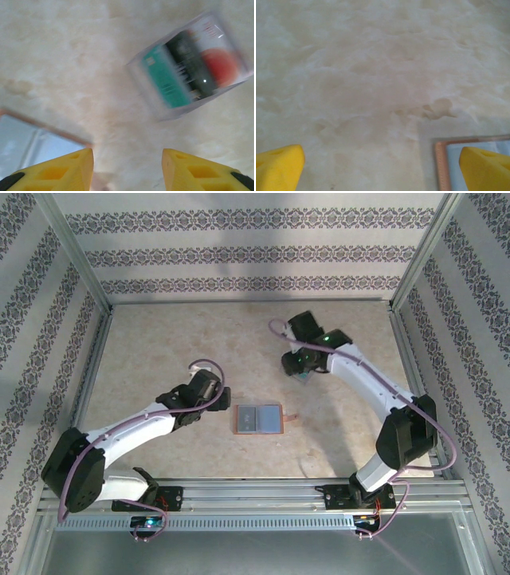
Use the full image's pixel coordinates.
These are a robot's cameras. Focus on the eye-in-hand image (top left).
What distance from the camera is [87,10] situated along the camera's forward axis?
25.2 centimetres

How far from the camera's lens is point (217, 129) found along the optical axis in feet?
0.845

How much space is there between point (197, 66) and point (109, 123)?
0.502 feet

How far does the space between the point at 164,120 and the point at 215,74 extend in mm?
102

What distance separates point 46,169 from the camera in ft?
0.225

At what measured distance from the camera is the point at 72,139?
0.813ft

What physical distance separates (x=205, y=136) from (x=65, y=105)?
9.23 inches

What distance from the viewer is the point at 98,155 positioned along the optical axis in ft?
0.819

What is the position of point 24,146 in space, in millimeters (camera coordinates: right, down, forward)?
(-158, 76, 237)

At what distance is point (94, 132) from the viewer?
250 mm

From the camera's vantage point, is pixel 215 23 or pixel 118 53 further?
pixel 118 53

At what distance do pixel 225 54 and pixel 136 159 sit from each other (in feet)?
0.639

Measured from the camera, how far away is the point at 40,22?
9.79 inches

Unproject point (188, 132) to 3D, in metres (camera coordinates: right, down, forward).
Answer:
(0.101, 0.058, 0.256)

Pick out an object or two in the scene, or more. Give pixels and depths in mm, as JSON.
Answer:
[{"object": "credit cards", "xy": [190, 66], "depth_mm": 201}]

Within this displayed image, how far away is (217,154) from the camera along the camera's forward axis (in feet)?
0.843

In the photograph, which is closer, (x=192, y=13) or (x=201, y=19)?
(x=201, y=19)
